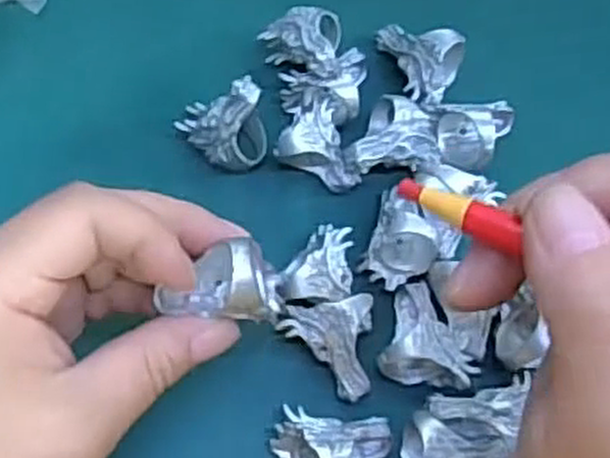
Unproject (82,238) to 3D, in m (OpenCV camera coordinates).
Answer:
(-0.060, 0.002, 0.214)

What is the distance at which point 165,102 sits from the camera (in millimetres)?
344

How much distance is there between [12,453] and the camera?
20.5 centimetres

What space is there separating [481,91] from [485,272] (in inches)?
6.99

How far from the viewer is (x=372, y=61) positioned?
1.169 ft

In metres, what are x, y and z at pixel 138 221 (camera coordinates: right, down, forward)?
(-0.047, -0.002, 0.223)

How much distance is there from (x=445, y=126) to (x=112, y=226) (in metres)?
0.176

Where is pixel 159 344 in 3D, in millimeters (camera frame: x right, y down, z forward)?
(-42, 33, 235)

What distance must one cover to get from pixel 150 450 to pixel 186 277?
0.097m

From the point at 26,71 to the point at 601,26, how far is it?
26.6 cm

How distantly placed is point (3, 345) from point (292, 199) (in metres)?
0.154

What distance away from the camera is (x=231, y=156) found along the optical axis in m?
0.319

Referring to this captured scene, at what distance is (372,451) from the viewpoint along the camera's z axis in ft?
0.989

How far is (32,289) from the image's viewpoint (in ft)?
0.685

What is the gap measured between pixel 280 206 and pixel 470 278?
13.8 centimetres

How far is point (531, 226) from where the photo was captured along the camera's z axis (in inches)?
7.23

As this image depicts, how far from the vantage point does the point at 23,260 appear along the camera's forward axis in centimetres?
20.7

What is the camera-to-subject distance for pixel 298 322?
303mm
